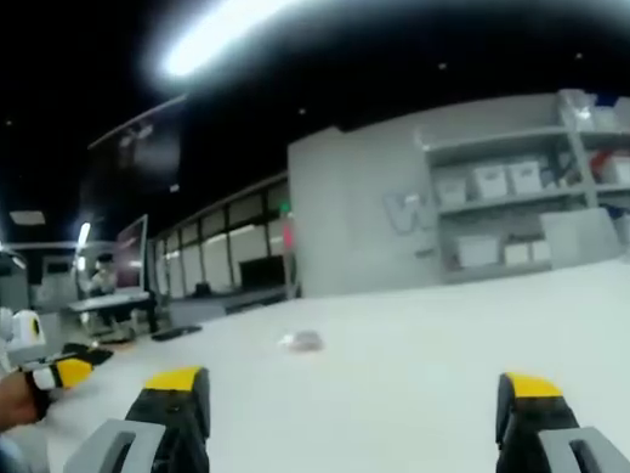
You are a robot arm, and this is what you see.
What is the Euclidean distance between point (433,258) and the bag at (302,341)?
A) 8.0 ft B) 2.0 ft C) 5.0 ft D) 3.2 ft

A)

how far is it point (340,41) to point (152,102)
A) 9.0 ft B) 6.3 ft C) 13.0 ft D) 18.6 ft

B)

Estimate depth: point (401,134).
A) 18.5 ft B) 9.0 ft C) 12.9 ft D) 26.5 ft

B)

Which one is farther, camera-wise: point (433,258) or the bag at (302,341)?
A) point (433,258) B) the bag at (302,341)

A)

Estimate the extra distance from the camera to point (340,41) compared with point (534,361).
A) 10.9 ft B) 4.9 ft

B)

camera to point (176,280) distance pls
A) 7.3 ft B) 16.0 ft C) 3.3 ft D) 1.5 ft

B)

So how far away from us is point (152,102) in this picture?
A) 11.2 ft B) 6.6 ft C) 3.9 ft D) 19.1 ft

B)

